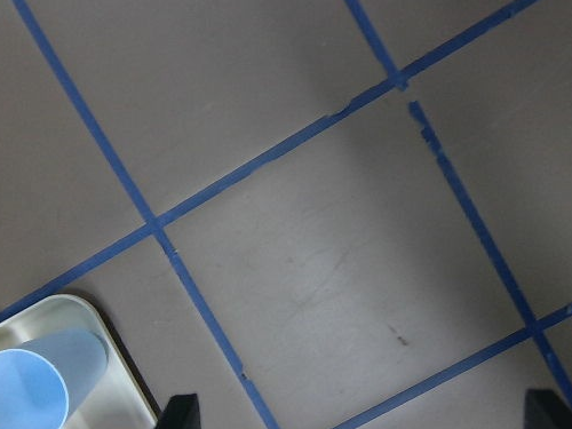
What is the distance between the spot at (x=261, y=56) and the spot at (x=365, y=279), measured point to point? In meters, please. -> 0.204m
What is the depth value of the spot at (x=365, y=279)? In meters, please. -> 0.451m
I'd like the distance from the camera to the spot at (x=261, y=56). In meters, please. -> 0.437m
